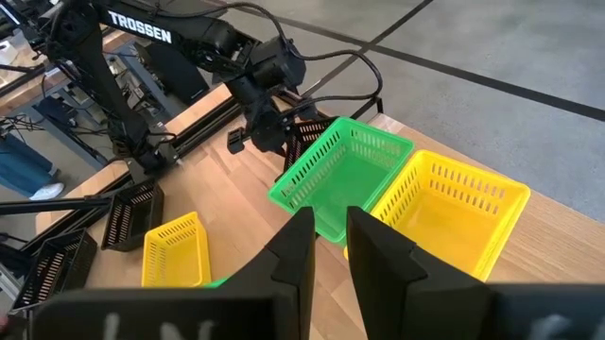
Query: When you look at this photo, can you tell me which of the two, the point at (x=567, y=142) or the point at (x=325, y=180), is positioned farther away from the camera that took it?
Result: point at (x=567, y=142)
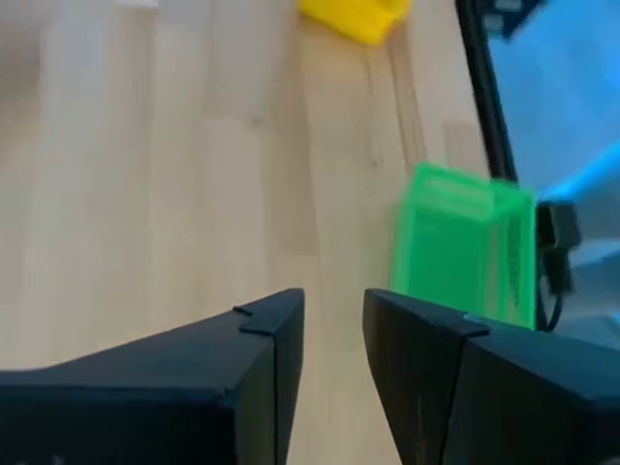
Query: When you look at this photo, can you tell me which of the two, the point at (x=291, y=350) or the point at (x=324, y=291), is positioned farther away from the camera that took it?
Result: point at (x=324, y=291)
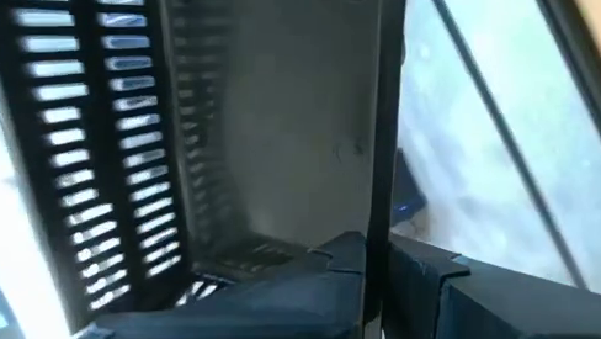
Query: When you look at this photo, can you tell me which of the two, the point at (x=166, y=51) or the point at (x=370, y=81), is positioned farther away from the camera that took it?
Result: point at (x=166, y=51)
